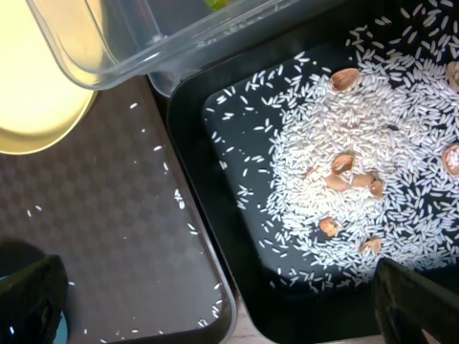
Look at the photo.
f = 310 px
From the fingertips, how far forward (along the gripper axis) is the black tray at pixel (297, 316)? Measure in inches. 3.5 in.
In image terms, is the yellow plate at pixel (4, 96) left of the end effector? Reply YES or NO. YES.
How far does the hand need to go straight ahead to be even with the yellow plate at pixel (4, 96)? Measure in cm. 19.2 cm.
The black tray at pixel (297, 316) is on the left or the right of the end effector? Right.
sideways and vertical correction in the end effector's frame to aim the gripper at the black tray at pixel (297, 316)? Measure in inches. Right by 2.3 in / down by 4.6 in.
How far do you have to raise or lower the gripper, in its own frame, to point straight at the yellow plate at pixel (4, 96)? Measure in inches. Up by 0.8 in.
